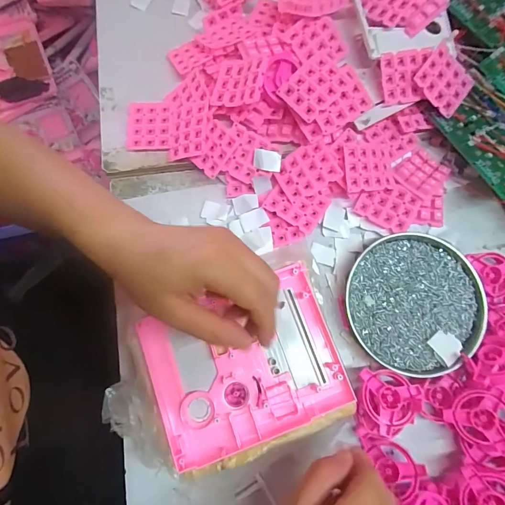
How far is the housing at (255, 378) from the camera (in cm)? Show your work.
Edge pixels: (155, 402), (332, 338)
Real size ≈ 17.1 cm
Size in the image = √((332 - 155)² + (402 - 338)²) = 188 px
Focal length ≈ 330 px
Distance = focal length × real size / size in the image = 330 × 17.1 / 188 = 30.0 cm
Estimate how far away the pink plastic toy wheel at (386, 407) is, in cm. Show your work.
Edge pixels: (389, 370), (389, 438)
Real size ≈ 6.2 cm
Size in the image = 438 - 370 = 68 px
Distance = focal length × real size / size in the image = 330 × 6.2 / 68 = 30.1 cm
